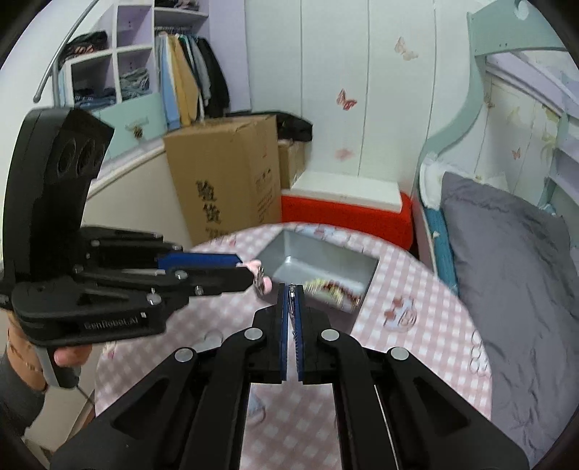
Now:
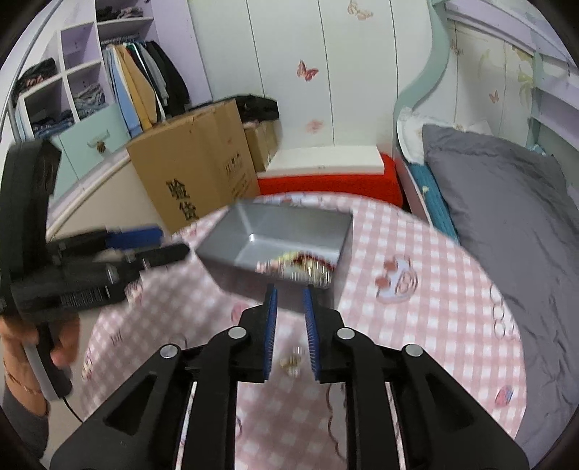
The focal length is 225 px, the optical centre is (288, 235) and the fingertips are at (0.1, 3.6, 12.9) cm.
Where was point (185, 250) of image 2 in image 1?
[249, 277]
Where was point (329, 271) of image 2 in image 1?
[350, 300]
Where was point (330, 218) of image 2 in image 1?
[361, 258]
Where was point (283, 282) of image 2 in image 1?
[310, 300]
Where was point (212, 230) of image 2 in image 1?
[262, 250]
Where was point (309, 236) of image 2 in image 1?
[338, 268]
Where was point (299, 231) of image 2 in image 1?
[330, 262]
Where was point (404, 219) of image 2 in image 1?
[414, 266]
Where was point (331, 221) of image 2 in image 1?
[360, 261]
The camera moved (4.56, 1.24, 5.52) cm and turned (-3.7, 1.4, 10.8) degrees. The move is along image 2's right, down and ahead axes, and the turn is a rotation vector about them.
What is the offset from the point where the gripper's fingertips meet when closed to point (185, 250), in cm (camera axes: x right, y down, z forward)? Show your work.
Same point in image 1: (249, 277)
Lens distortion: too large to triangulate
Depth ≈ 15.1 cm
Right of the camera ≈ -7.5 cm
Down from the camera ≈ 1.1 cm
From the fingertips = (right, down, depth) − fingertips = (-7.5, 1.1, 15.1) − (0.1, 3.6, 12.9) = (-7.6, -2.5, 2.2) cm
Would closing now pinch that exact spot? no
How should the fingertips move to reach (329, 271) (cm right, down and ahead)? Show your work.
Same point in image 1: (350, 300)
Lens distortion: too large to triangulate
Depth ≈ 23.3 cm
Right of the camera = (x − centre x) × depth / focal length = (329 − 288) × 23.3 / 225 = 4.2 cm
Down from the camera = (y − centre y) × depth / focal length = (271 − 235) × 23.3 / 225 = 3.7 cm
From the fingertips = (right, down, depth) − fingertips = (4.2, 3.7, 23.3) − (0.1, 3.6, 12.9) = (4.1, 0.1, 10.4) cm
Would closing now pinch that exact spot? no
